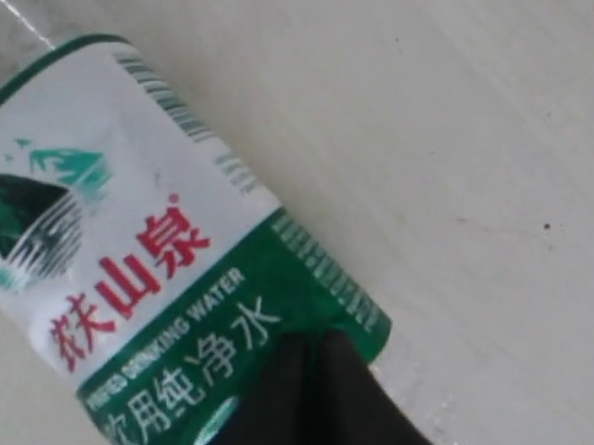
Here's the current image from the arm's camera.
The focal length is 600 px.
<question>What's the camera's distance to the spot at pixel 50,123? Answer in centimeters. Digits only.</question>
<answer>11.4</answer>
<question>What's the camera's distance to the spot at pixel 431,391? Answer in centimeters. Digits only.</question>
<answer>15.9</answer>
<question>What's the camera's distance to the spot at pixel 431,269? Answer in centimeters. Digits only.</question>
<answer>15.6</answer>
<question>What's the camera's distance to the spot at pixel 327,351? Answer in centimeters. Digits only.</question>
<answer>10.6</answer>
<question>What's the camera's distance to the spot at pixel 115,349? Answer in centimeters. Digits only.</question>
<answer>11.2</answer>
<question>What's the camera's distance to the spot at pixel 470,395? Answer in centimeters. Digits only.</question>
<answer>15.8</answer>
